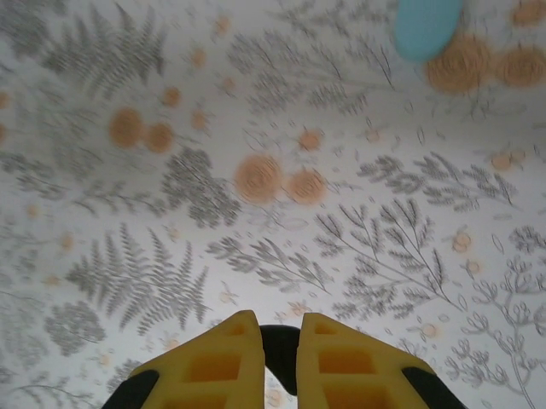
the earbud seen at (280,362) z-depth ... 8.5 cm.
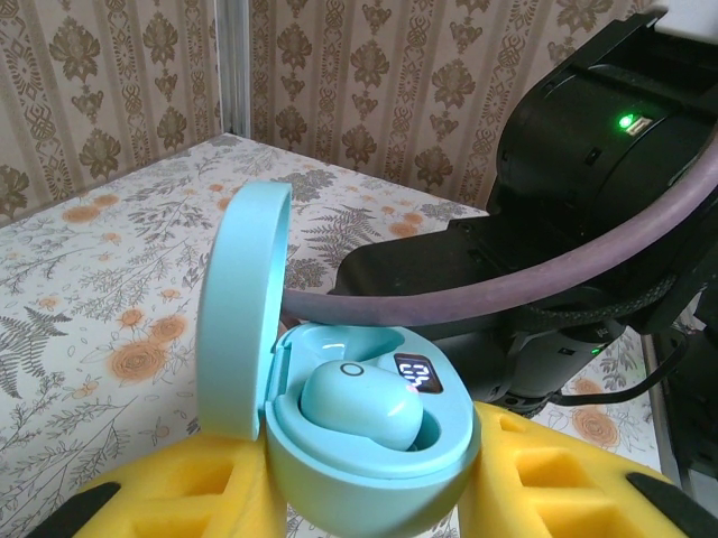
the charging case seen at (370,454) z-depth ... 6.7 cm.
